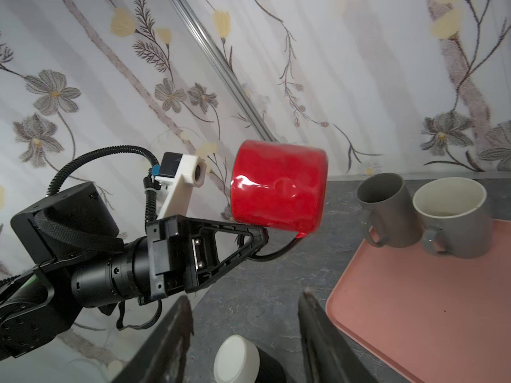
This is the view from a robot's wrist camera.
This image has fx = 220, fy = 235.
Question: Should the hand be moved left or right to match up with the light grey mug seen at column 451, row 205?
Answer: Right.

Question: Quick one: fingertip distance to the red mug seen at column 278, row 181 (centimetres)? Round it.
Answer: 12 centimetres.

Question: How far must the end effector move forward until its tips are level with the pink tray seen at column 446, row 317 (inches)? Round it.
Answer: 5 inches.

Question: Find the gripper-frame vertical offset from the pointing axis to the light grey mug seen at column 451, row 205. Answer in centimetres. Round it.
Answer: Down 9 centimetres.

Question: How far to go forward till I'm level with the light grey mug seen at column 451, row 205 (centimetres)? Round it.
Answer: 23 centimetres.

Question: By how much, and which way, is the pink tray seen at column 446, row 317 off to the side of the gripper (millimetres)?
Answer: Right 286 millimetres.

